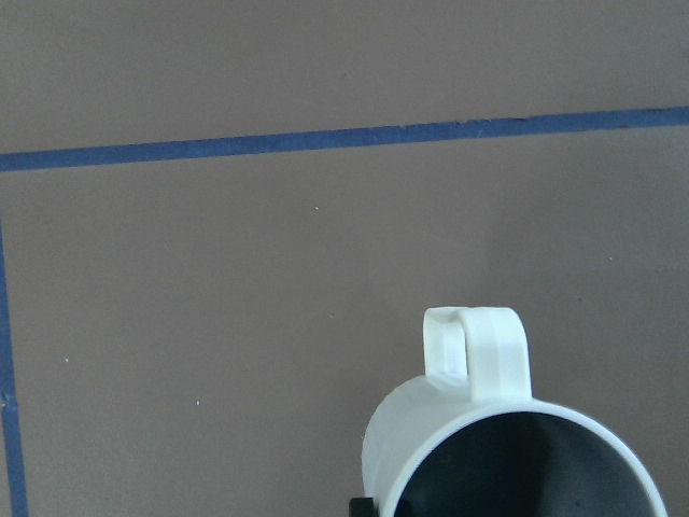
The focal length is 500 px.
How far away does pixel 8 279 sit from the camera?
0.28 metres

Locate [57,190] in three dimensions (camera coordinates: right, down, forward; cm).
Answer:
(-16.2, -4.0, 28.1)

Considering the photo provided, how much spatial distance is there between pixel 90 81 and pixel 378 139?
16.3 cm

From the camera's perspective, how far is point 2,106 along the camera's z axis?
27.9 cm

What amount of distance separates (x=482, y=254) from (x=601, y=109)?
10.1 cm

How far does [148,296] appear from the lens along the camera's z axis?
0.28 meters

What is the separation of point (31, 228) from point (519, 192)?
274 millimetres

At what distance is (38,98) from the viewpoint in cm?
27.9

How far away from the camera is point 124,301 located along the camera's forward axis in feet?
0.93

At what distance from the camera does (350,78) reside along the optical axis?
0.27 m

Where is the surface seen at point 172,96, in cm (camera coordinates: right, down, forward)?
(-9.5, -9.1, 27.7)

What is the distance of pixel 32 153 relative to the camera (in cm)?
28.1

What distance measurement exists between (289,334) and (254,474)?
83mm

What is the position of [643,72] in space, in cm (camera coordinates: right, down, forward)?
(16.2, -10.2, 27.0)

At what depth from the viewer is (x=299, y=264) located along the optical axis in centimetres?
28.0

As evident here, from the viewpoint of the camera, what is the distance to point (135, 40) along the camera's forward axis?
0.28 meters

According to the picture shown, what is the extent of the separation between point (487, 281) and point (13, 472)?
294 mm

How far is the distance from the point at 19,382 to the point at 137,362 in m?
0.07
